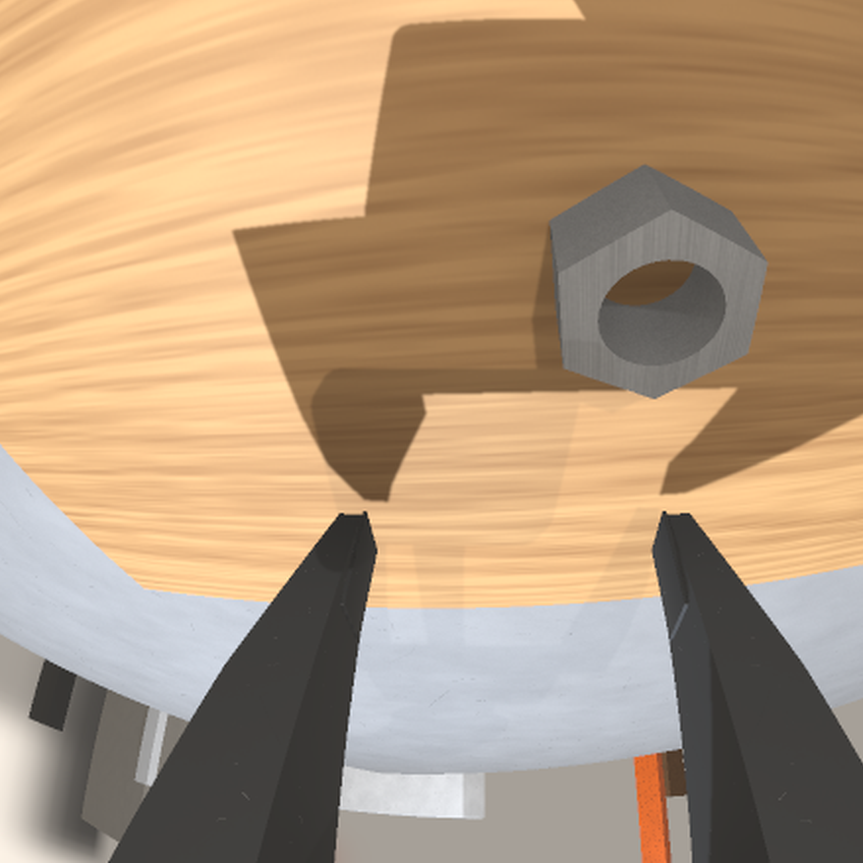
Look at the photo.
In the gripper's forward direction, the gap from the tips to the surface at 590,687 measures 4.8 cm.
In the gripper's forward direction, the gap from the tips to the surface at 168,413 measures 0.5 cm.
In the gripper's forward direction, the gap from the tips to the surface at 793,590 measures 2.9 cm.
